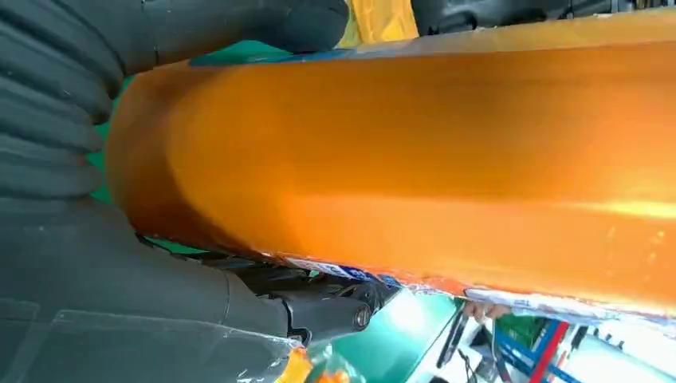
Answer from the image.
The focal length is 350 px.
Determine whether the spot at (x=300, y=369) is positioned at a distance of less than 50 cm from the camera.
yes
